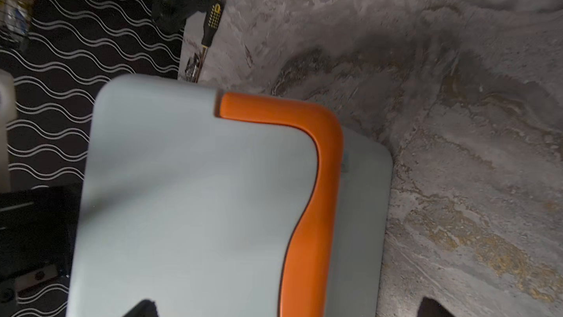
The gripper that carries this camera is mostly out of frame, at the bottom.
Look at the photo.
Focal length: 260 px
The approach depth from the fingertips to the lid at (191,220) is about 0.06 m.
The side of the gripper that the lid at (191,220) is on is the left.
